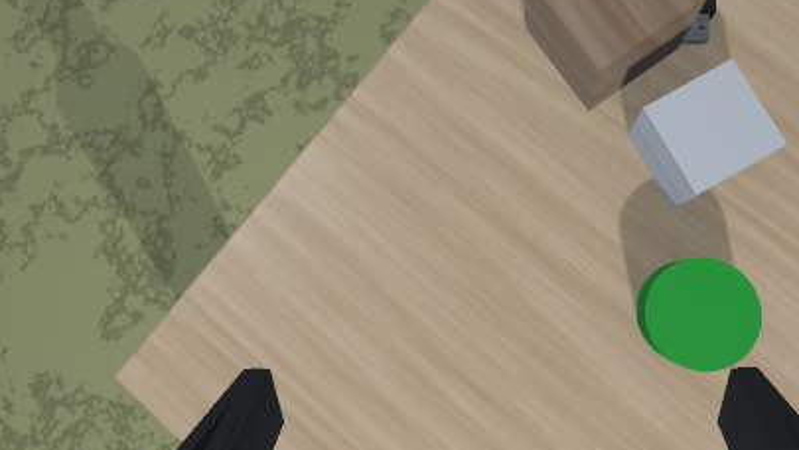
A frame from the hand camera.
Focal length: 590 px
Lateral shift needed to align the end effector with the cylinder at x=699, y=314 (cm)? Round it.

Right 8 cm.

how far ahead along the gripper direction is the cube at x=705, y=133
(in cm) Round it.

14 cm.

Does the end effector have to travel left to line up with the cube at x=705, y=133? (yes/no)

No.

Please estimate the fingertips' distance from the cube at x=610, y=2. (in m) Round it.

0.17 m.

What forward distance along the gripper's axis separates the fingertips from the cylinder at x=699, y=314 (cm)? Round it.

11 cm.

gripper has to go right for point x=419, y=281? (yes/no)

No.

